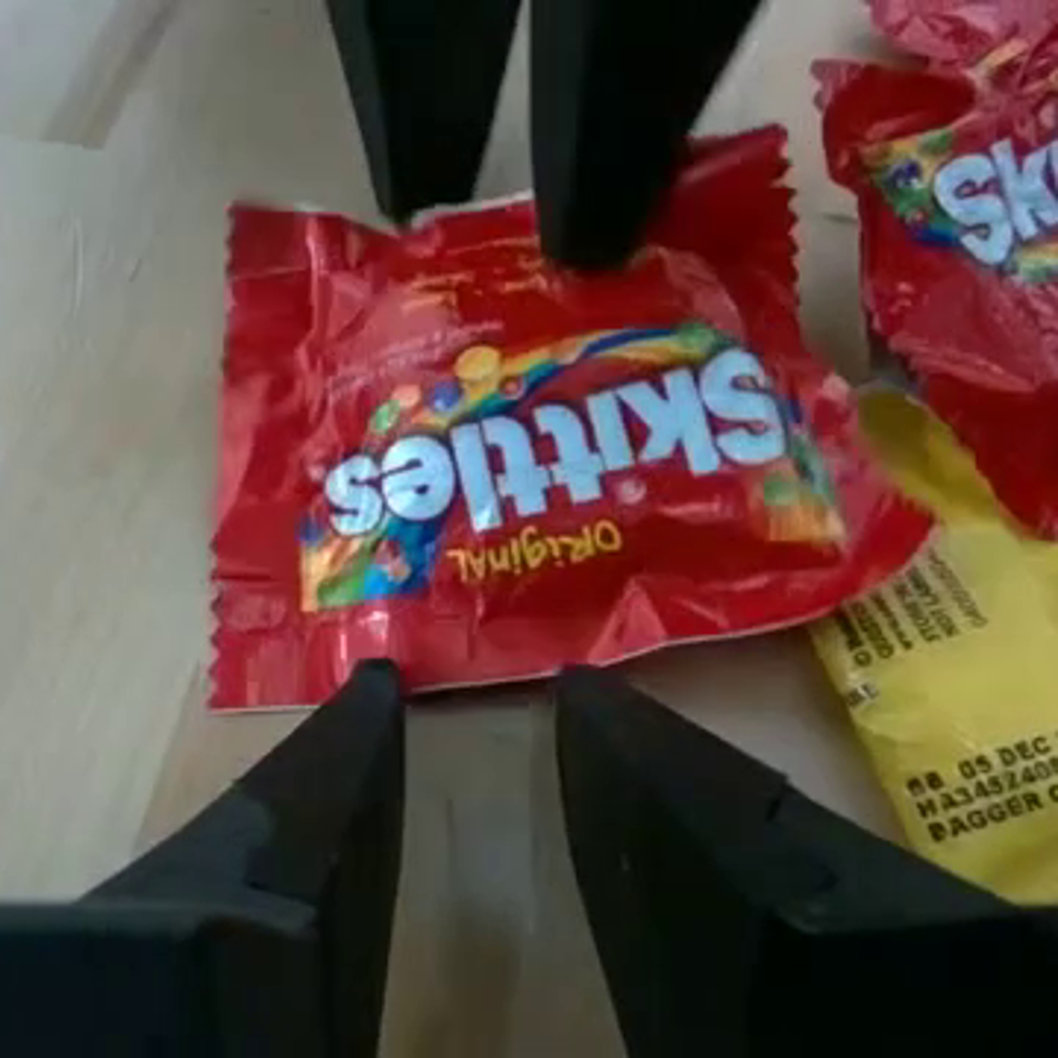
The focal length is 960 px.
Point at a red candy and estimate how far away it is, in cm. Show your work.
Position in the image: (548, 474)
Edges: (222, 465), (833, 376)
Apparent size = sqrt((833 - 222)**2 + (465 - 376)**2) = 617 px
Actual size ~ 7.6 cm
Distance = focal length * actual size / apparent size = 960 * 7.6 / 617 = 11.8 cm
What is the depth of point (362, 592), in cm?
11.2
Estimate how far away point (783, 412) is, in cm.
10.9
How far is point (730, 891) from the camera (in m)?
0.063
